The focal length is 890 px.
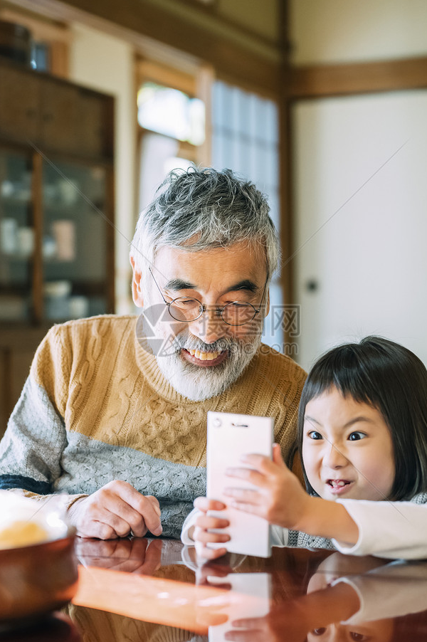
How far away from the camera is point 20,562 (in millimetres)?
725

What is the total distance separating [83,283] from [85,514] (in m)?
3.11

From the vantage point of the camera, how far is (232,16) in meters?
5.43

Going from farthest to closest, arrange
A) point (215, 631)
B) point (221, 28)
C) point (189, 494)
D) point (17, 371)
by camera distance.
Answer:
point (221, 28), point (17, 371), point (189, 494), point (215, 631)

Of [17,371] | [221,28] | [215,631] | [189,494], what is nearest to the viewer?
[215,631]

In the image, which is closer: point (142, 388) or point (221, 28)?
point (142, 388)

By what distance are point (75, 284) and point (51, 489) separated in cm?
280

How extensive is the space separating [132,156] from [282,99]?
1.10m

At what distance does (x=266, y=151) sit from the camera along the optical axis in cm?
600

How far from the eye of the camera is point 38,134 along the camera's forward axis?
151 inches

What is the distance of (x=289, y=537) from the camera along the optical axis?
1.27m

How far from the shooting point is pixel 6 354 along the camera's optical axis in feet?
11.7

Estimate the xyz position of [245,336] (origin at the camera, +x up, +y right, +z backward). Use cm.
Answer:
(-2, 5, -126)

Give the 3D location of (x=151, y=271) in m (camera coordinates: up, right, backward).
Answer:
(0.07, -0.09, -1.33)

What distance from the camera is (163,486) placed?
4.48ft

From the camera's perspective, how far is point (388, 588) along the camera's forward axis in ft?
2.85

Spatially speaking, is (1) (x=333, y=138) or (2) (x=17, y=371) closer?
(2) (x=17, y=371)

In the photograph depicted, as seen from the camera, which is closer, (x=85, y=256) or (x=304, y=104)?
(x=85, y=256)

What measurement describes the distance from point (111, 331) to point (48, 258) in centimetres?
255

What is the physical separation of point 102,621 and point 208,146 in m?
4.71

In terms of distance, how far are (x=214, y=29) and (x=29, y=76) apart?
181 centimetres

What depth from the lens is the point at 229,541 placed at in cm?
97

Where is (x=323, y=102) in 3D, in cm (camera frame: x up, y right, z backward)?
(148, 75, -606)
